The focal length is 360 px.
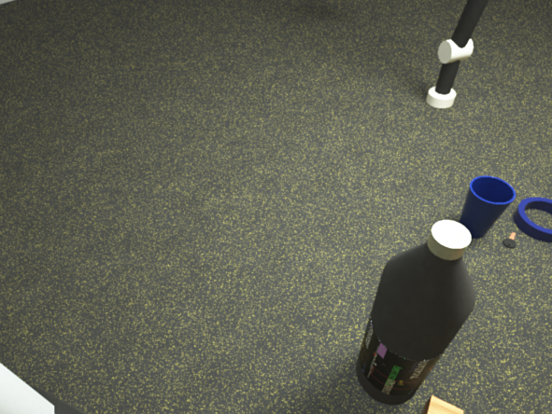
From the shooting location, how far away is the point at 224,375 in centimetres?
52.9

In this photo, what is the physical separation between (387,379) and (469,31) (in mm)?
816

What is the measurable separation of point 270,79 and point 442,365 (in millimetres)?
947

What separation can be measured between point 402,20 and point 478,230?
1.149 metres

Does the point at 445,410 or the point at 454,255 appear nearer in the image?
the point at 454,255

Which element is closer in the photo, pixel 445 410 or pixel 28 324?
pixel 445 410

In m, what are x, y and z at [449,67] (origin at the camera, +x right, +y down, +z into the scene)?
(0.445, -0.357, 0.931)

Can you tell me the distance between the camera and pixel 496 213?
61.8 cm

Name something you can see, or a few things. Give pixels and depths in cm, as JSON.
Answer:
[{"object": "bottle", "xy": [416, 314], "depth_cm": 32.7}, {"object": "cup", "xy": [482, 210], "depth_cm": 62.2}]

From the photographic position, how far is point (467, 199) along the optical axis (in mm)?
645

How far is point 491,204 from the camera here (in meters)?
0.604

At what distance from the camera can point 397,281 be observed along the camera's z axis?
339 millimetres

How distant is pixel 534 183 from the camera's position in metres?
0.778

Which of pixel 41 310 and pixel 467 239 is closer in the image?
pixel 467 239

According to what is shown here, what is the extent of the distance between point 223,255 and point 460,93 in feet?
2.771

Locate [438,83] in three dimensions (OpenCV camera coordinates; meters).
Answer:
(0.436, -0.332, 0.975)

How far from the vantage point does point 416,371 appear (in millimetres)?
401

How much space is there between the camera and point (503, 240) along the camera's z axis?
0.671 meters
